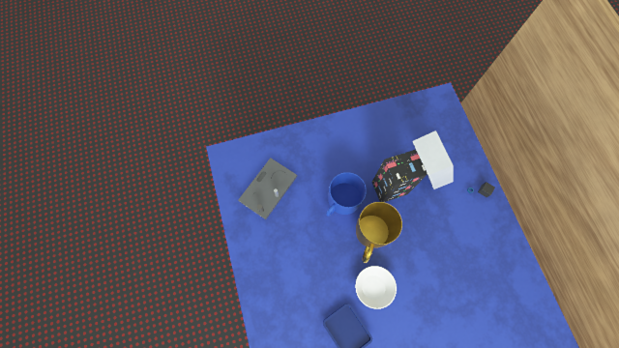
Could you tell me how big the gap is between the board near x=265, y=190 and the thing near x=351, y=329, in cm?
26.5 centimetres
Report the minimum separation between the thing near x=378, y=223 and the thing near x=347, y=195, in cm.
1.7 centimetres
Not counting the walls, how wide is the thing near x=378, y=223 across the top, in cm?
8.8 centimetres
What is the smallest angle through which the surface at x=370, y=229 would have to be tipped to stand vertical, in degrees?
90°
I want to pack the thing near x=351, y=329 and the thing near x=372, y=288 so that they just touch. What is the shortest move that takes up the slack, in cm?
2.6 centimetres
